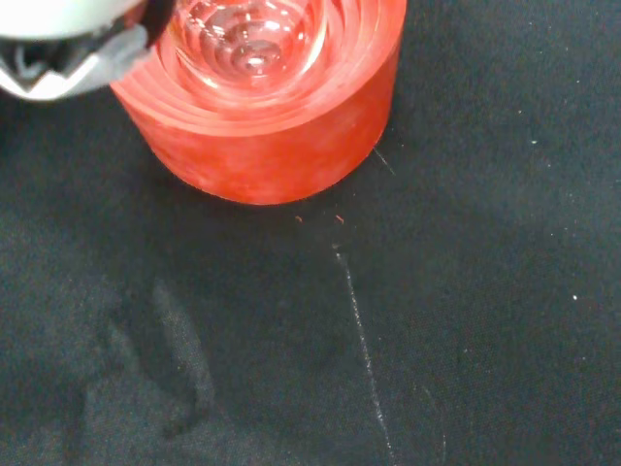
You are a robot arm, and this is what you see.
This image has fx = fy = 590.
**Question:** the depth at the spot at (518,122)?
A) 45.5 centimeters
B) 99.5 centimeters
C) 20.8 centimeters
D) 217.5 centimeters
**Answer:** C

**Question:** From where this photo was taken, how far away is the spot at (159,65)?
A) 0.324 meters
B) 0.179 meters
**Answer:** B

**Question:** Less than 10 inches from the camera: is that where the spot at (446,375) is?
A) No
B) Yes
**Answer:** B

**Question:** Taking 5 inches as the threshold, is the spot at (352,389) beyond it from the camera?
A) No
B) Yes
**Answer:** B

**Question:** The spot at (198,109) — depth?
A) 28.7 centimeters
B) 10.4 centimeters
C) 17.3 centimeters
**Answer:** C

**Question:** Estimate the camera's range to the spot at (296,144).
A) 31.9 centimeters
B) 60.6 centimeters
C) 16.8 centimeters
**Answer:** C

